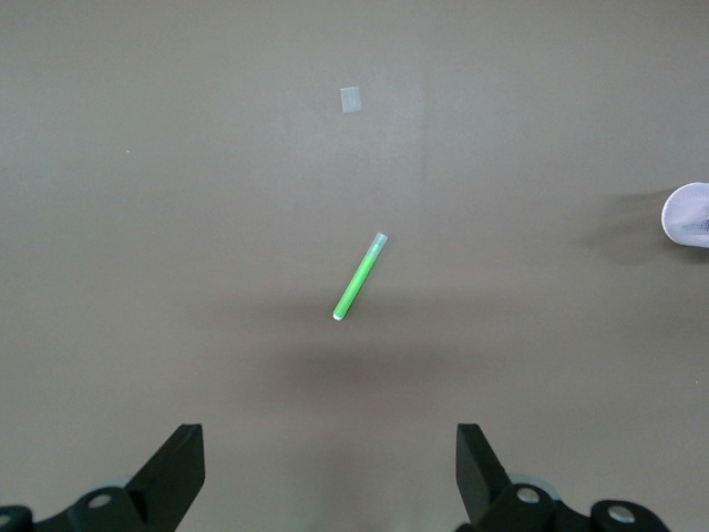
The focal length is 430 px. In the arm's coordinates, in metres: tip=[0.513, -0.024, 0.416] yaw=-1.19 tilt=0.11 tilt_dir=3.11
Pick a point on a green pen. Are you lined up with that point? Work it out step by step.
Green pen: at (358, 279)
Spot straight below the gripper: (364, 256)
Gap right in the image ~ -0.009 m
Gap up in the image ~ -0.030 m
Image right, in the arm's axes = (cos(yaw), sin(yaw)) = (cos(-1.19), sin(-1.19)) = (0.372, -0.928)
Image up, in the arm's axes = (-sin(yaw), cos(yaw)) = (0.928, 0.372)
Move = gap right * image right + gap up * image up = -0.009 * (0.372, -0.928) + (-0.030) * (0.928, 0.372) = (-0.031, -0.003) m
Goal = tip + move = (0.513, -0.024) + (-0.031, -0.003) = (0.482, -0.027) m
Distance to move = sqrt((-0.031)**2 + (-0.003)**2) = 0.031 m
Lined up (within 0.02 m)? 0.031 >= 0.02, so no
